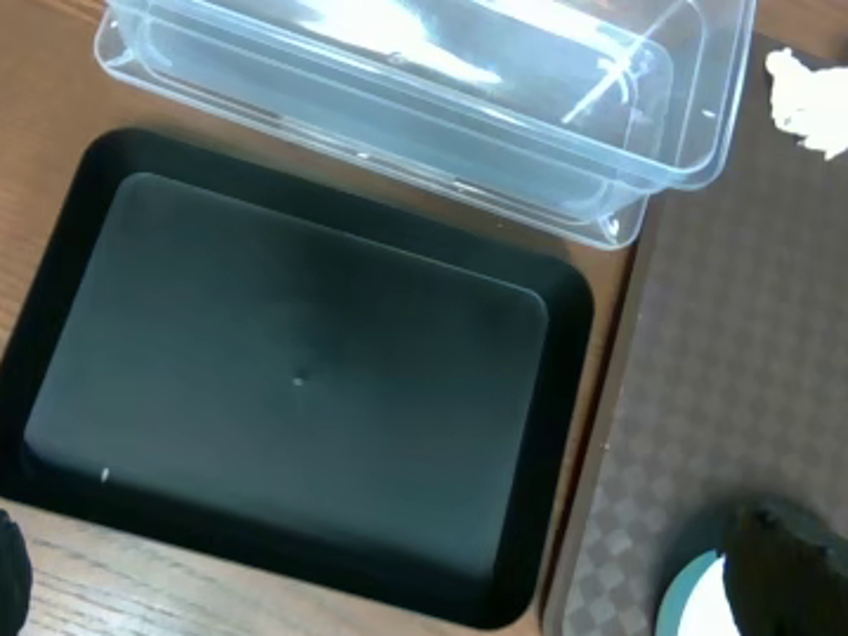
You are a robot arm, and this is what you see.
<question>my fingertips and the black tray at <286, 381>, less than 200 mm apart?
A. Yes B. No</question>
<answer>B. No</answer>
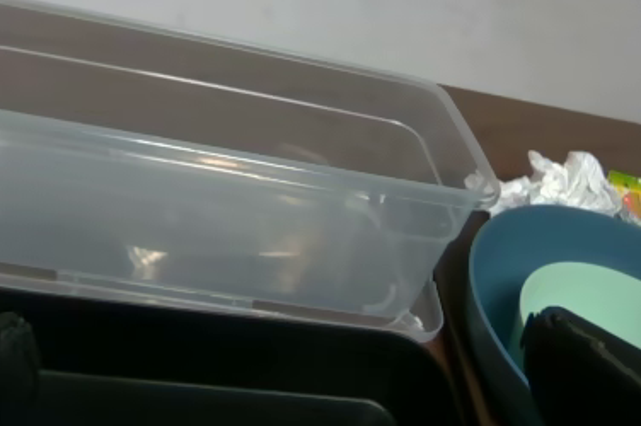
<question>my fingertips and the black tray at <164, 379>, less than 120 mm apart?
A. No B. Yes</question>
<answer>A. No</answer>
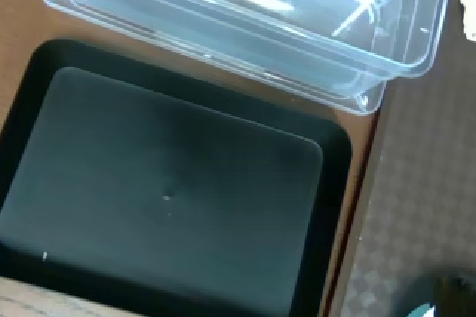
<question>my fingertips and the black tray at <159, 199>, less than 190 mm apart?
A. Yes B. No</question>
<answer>B. No</answer>
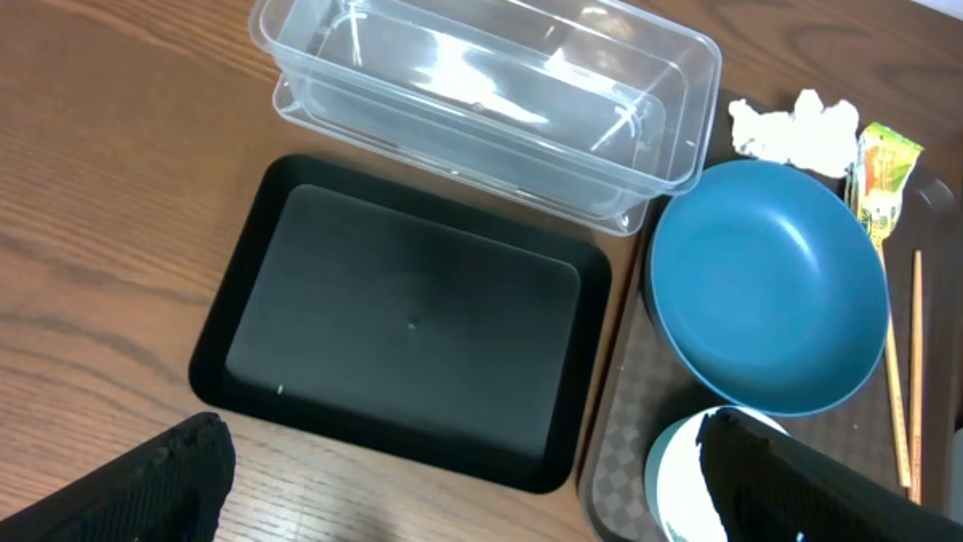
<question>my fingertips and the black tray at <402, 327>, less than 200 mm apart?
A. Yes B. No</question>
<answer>B. No</answer>
